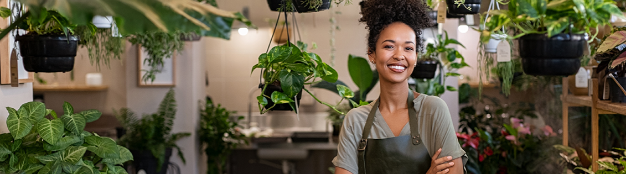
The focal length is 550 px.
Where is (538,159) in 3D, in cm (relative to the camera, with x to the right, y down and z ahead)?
(131, 42, 320)

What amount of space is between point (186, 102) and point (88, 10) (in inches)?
133

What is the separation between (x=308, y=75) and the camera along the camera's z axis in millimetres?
1781

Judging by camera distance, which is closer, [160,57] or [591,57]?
[591,57]

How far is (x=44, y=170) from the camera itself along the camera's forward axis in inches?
70.2

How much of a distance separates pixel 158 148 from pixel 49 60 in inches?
81.1

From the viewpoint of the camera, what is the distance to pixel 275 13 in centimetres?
590

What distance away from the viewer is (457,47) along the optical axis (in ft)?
13.2

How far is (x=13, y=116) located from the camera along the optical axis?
1.85 meters

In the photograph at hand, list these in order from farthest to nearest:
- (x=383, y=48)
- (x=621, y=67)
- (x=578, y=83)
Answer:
(x=578, y=83)
(x=621, y=67)
(x=383, y=48)

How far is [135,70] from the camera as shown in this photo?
13.6 ft

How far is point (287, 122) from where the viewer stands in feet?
19.7

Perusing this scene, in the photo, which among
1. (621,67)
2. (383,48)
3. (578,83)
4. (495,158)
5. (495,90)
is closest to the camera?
(383,48)

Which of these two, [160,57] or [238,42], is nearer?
[160,57]

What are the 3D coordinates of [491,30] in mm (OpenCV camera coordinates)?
(325, -103, 1009)

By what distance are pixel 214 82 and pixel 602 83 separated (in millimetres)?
4332

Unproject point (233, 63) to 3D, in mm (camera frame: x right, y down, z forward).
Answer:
(-871, -259, 5975)

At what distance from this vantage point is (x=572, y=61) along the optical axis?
108 centimetres

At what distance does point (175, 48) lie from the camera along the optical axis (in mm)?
3394

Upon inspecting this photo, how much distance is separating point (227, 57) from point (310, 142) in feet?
4.73

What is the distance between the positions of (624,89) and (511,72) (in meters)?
0.66

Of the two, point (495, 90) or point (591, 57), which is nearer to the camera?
point (591, 57)

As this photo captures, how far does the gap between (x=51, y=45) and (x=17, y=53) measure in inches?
18.8
